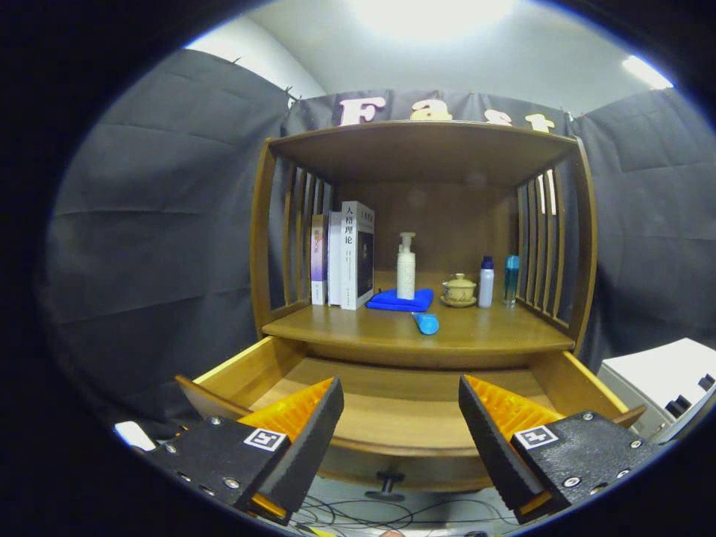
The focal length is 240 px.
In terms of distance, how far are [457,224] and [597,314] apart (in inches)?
34.82

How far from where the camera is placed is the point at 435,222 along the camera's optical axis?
24.90 inches

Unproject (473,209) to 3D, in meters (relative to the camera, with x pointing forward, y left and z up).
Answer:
(0.597, -0.308, 0.191)

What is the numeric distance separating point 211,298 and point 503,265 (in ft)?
3.474

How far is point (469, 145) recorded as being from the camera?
1.113 ft

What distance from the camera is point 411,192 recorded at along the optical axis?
0.642 meters

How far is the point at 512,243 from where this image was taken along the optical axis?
0.572 m

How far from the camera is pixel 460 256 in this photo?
0.621m

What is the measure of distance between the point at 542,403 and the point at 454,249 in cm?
49.0

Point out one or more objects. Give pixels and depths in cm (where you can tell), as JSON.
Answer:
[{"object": "white pump bottle", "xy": [406, 267], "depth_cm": 56.4}, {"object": "lidded tea cup", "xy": [459, 290], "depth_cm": 51.6}, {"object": "white box", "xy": [668, 376]}, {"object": "small dark knob", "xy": [388, 482]}, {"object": "countertop", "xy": [496, 339], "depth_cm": 32.0}, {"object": "teal bottle", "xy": [511, 280], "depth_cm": 50.5}]

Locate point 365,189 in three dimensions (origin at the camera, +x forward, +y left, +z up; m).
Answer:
(0.679, -0.014, 0.262)

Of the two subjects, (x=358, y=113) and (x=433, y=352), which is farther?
(x=358, y=113)

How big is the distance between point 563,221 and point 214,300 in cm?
115.2

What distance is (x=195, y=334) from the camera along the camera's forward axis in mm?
816

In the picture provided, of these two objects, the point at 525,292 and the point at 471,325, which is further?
the point at 525,292

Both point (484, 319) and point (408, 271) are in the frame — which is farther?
point (408, 271)

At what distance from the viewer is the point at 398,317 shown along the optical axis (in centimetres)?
47.4

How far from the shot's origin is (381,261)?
2.250ft
